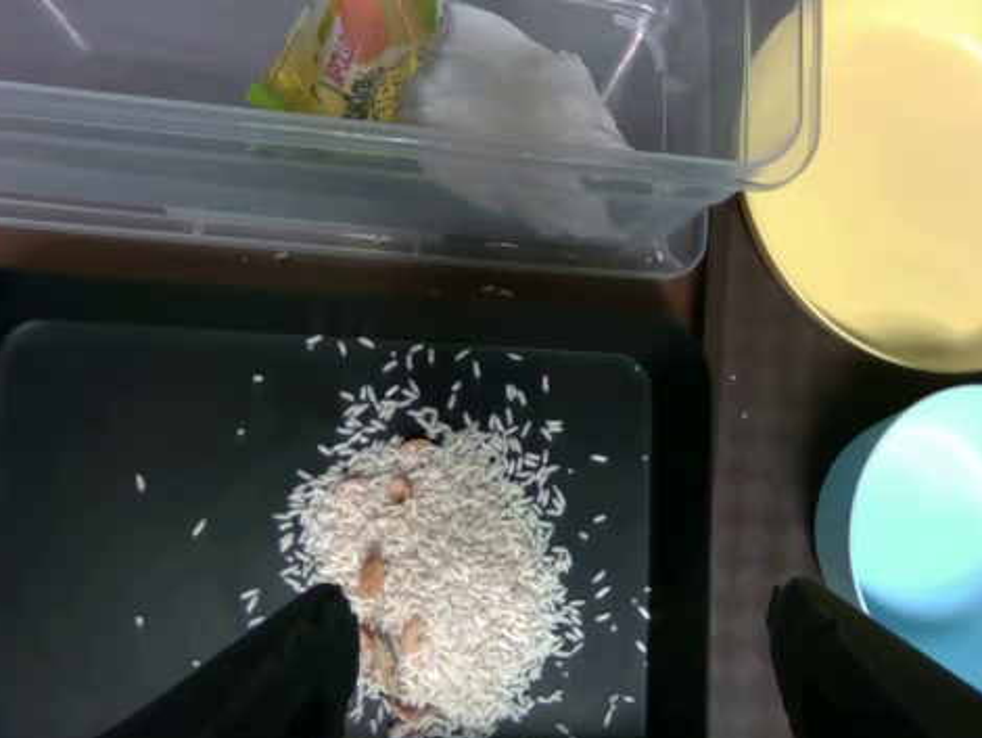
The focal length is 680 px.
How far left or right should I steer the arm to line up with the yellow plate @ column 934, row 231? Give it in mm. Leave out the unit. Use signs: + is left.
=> -178
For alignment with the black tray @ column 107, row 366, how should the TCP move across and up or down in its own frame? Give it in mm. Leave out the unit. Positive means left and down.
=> 166, 34
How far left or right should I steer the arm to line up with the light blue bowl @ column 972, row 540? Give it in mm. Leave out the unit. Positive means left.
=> -184
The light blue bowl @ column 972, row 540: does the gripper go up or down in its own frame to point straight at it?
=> down
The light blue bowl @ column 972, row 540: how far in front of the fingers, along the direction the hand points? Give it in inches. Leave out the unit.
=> 6.5
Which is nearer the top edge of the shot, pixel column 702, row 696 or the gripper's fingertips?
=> the gripper's fingertips
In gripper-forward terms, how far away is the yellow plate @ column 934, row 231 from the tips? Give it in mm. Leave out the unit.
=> 245
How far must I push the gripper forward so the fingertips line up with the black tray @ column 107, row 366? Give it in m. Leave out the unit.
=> 0.155
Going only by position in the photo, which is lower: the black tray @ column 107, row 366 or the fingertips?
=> the fingertips
